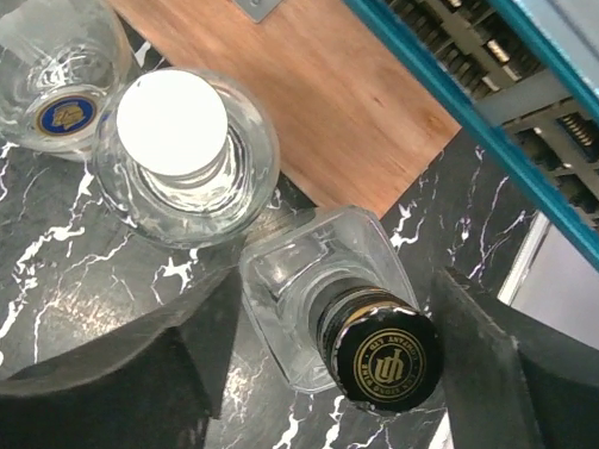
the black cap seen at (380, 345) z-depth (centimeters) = 11.9
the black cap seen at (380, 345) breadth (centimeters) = 3.3
